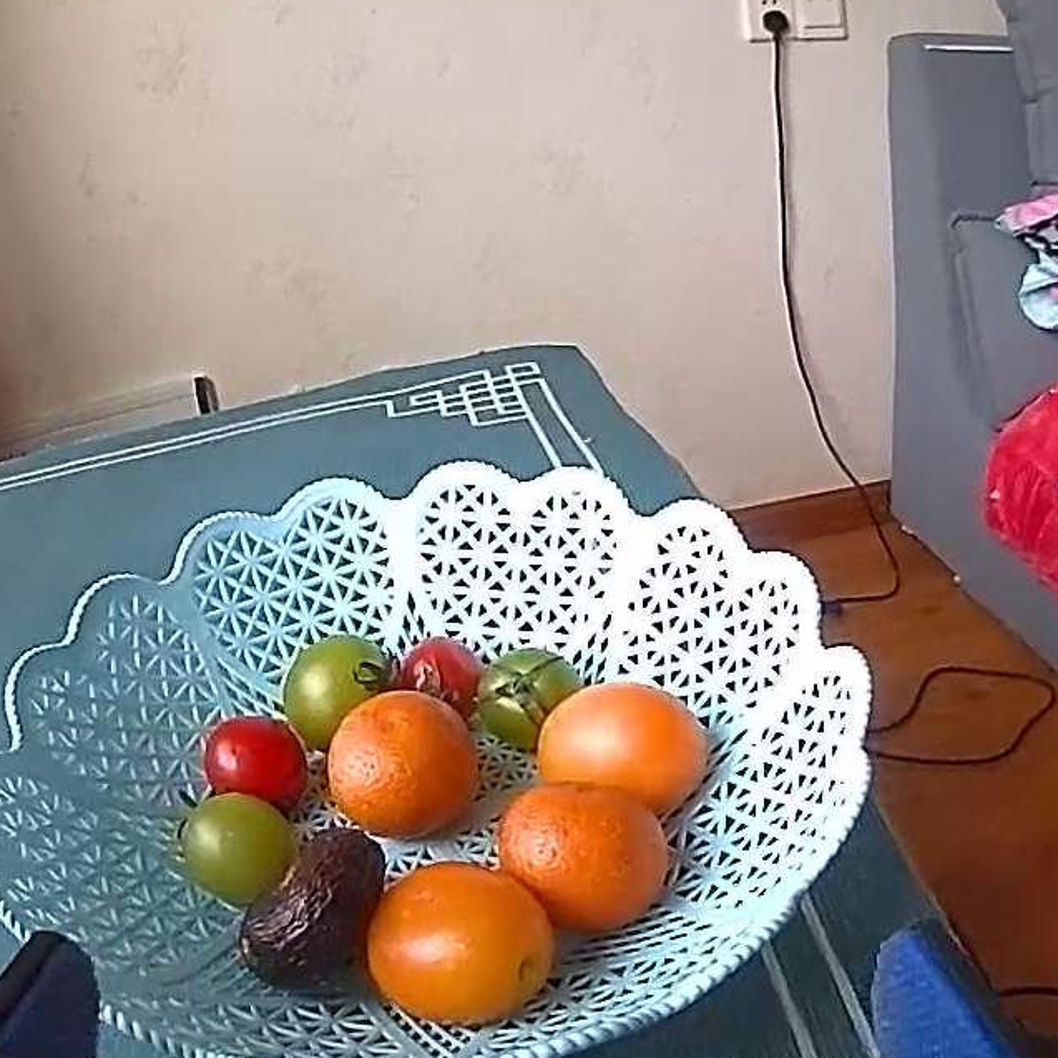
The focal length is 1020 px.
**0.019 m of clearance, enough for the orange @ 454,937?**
no

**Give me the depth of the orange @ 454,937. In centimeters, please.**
about 20.3 cm

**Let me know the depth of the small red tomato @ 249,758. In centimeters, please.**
about 26.8 cm

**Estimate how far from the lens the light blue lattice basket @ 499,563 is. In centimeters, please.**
about 32.4 cm

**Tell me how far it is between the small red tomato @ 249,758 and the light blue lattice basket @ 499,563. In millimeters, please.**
about 104 mm

